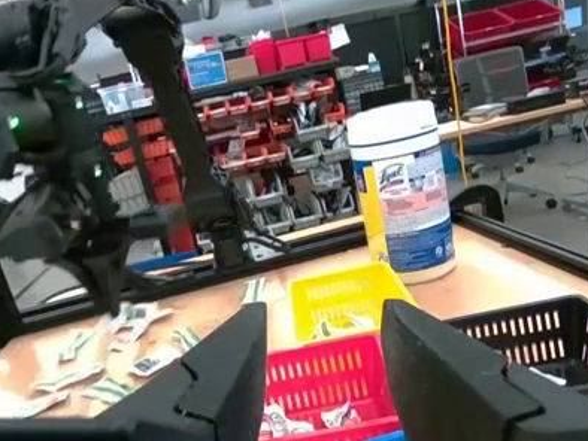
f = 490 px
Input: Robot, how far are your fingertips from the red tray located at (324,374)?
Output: About 30.4 centimeters straight-line.
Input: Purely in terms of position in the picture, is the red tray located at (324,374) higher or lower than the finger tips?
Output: The red tray located at (324,374) is lower in the picture.
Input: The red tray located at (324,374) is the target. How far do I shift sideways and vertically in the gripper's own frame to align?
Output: Move the gripper 2.9 centimeters to the right and 18.8 centimeters down.
